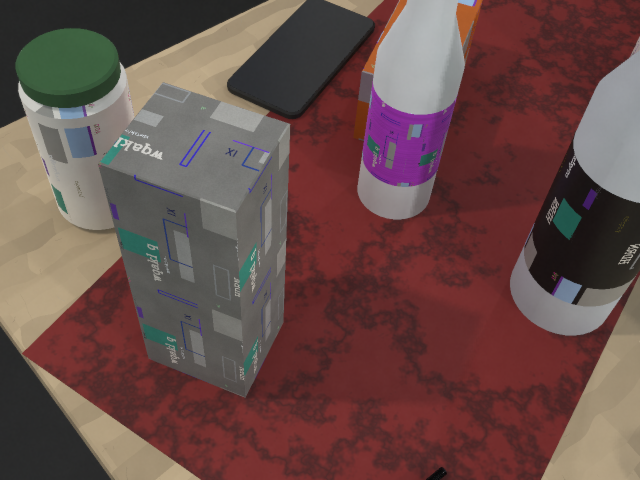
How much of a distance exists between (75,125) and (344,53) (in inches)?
11.93

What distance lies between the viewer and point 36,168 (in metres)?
0.623

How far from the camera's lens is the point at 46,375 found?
51.6 centimetres

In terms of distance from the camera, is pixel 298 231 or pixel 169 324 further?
pixel 298 231

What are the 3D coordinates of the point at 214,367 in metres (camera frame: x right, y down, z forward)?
(-0.068, 0.082, 0.495)

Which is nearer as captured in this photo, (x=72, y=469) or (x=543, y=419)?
(x=543, y=419)

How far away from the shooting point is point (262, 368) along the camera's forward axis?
0.527 meters

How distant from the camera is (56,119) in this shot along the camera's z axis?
490 millimetres

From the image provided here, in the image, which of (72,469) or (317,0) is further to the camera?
(72,469)

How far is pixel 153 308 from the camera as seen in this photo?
1.520 feet

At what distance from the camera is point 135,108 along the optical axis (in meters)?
0.670

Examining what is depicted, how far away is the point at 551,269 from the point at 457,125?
0.208m

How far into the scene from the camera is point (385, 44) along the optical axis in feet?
1.665

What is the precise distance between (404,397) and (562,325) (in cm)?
12.7

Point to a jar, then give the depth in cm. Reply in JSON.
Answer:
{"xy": [75, 116], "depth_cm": 49.0}

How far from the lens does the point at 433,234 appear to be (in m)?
0.605

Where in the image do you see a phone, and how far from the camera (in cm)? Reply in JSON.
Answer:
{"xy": [301, 58], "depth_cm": 70.9}

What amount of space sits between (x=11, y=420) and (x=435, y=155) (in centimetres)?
119.0

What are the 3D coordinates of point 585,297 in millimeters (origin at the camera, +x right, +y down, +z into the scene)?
(179, 39, 516)
